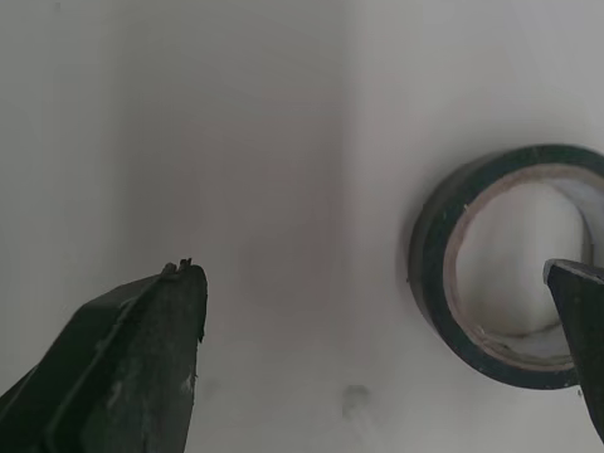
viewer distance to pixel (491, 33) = 109 millimeters
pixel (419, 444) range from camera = 116 millimeters
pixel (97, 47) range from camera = 110 millimeters
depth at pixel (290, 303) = 114 millimeters
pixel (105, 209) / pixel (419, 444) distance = 91 millimeters
